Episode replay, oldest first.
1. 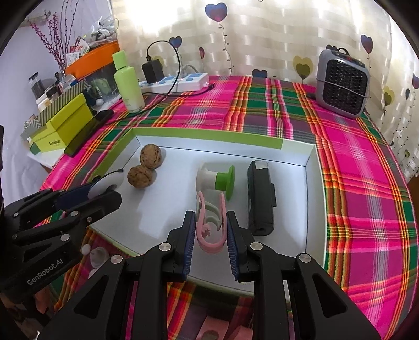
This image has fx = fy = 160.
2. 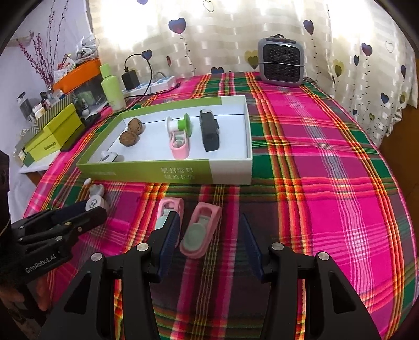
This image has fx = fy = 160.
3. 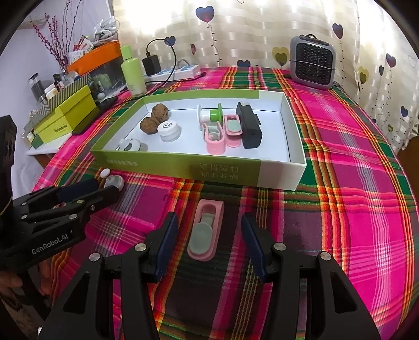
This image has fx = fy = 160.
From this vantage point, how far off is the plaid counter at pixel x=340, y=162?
0.143 m
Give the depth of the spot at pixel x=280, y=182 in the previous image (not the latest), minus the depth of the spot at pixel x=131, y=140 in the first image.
-0.061 m
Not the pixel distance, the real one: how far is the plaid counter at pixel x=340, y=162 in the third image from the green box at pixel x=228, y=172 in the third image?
0.141 m
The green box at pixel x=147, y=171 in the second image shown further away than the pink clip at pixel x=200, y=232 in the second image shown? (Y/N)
Y
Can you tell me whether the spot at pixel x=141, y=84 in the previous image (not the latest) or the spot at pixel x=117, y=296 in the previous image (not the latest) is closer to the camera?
The spot at pixel x=117, y=296 in the previous image (not the latest)
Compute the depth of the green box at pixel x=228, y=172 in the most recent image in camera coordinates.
0.134 m
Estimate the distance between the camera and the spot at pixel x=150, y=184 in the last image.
0.162 m
